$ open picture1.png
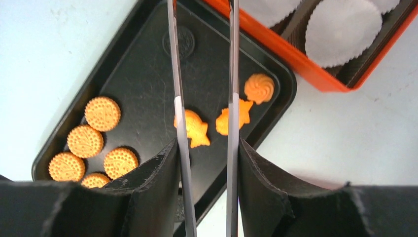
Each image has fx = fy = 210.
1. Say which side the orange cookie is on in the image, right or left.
left
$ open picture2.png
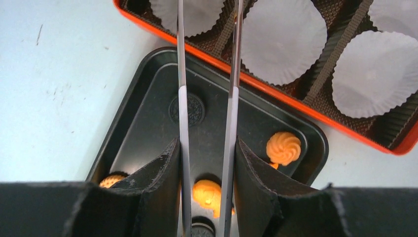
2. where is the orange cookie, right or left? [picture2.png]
right
